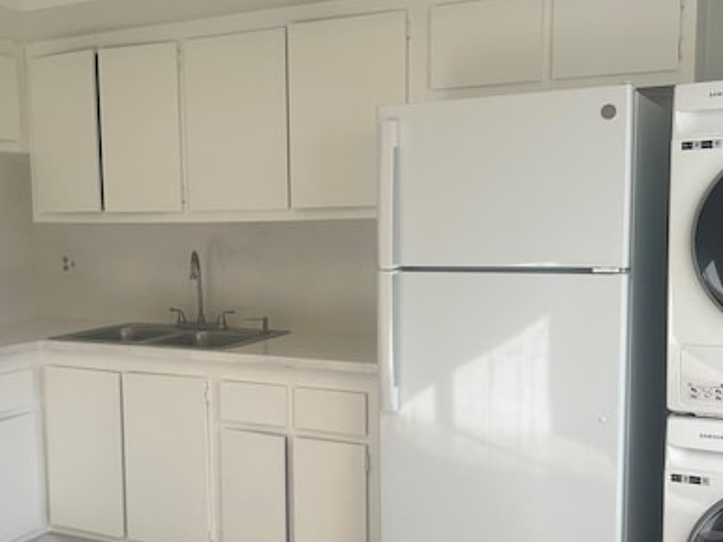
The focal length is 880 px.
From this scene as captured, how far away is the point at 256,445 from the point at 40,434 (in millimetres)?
1011

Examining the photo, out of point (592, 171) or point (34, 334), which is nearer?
point (592, 171)

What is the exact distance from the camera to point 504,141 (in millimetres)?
2496

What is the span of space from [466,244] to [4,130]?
7.41 ft

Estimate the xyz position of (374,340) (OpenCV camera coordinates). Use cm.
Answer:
(5, 27, 339)

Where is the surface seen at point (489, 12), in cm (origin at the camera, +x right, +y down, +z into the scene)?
(42, -85, 300)

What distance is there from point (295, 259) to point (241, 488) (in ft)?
3.36

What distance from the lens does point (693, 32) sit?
2770 mm

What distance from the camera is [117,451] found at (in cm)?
339

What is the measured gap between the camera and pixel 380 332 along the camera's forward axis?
267 cm

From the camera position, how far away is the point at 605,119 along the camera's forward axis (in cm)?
239

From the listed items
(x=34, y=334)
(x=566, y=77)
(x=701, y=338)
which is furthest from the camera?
(x=34, y=334)

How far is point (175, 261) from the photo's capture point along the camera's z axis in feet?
13.2

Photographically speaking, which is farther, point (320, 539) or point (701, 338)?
point (320, 539)

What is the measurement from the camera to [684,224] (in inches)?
92.2

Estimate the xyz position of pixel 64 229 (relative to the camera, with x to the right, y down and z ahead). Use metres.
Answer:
(-1.45, -0.20, 4.26)

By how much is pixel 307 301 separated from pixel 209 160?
72cm

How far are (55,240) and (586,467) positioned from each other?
291 centimetres

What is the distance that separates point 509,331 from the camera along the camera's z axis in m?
2.50

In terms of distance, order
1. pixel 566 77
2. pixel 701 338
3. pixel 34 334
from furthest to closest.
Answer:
pixel 34 334
pixel 566 77
pixel 701 338

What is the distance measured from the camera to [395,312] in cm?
264

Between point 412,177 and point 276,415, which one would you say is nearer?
point 412,177

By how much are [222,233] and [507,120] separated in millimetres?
1742
